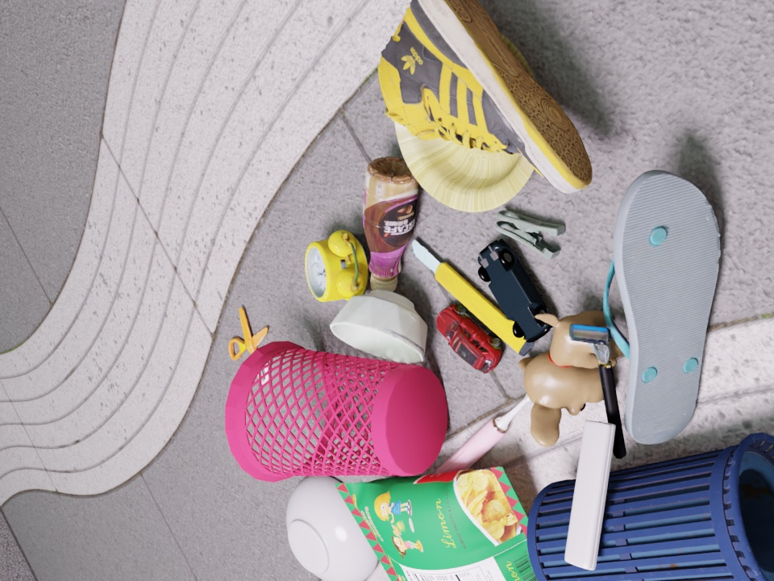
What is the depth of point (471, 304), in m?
0.824
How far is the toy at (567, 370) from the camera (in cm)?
73.3
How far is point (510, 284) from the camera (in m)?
0.762
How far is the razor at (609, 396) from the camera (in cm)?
68.3
